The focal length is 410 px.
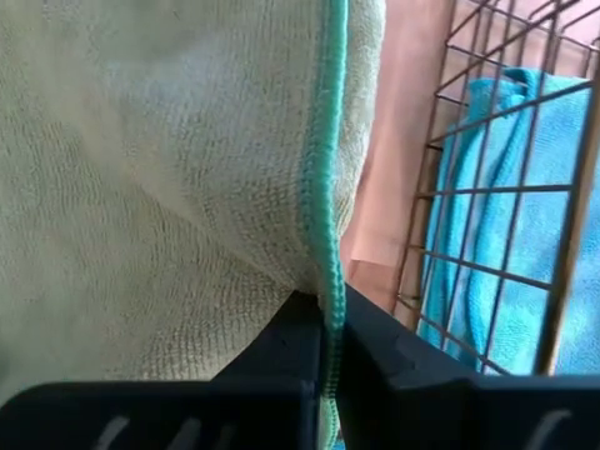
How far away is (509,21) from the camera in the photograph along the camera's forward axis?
23.8cm

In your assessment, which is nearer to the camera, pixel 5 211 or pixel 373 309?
pixel 373 309

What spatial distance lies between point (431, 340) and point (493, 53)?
166 millimetres

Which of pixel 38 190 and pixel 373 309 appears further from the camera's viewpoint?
pixel 38 190

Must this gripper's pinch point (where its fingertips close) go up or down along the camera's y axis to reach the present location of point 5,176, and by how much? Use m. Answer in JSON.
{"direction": "up", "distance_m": 0.037}

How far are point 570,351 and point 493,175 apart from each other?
12.4 cm

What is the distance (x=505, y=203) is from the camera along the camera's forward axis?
23.8cm

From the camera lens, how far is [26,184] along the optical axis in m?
0.150

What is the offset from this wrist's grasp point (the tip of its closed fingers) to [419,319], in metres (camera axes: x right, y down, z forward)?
(0.063, 0.036, 0.128)

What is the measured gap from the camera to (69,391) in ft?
0.111

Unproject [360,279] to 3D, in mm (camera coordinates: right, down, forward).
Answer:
(33, 30, 225)

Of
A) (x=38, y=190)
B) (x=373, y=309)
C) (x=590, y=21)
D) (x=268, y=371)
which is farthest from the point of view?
(x=590, y=21)

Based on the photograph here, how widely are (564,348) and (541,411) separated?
267 millimetres

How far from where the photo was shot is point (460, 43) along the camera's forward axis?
23.1 centimetres

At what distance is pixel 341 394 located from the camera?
3.30 inches

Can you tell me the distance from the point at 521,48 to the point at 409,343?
0.795ft

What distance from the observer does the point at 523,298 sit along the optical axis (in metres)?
0.247

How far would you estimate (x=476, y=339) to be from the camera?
0.235 meters

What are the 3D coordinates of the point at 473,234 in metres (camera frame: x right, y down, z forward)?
(0.098, 0.005, 0.233)

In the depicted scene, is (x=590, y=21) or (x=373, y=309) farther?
(x=590, y=21)

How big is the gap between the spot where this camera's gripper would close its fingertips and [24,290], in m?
0.120

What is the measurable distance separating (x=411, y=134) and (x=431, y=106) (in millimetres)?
20

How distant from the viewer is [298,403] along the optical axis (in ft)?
0.113

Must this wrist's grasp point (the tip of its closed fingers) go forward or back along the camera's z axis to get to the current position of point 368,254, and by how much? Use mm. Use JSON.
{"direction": "forward", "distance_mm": 115}

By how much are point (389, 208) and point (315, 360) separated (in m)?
0.172

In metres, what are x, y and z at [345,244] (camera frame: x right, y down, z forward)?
(0.024, 0.011, 0.220)

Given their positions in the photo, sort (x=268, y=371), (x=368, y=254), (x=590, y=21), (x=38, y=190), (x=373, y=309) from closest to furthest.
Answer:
1. (x=268, y=371)
2. (x=373, y=309)
3. (x=38, y=190)
4. (x=368, y=254)
5. (x=590, y=21)
